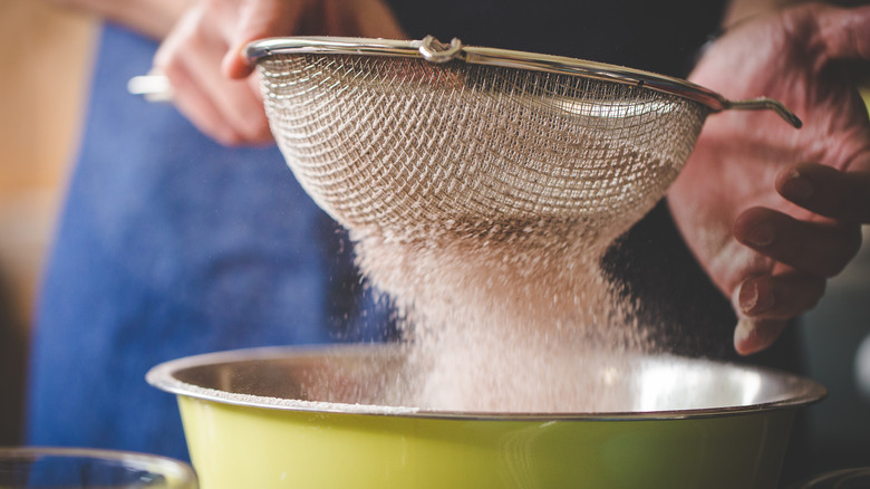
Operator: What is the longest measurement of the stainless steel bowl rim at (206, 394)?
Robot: 26.0 centimetres
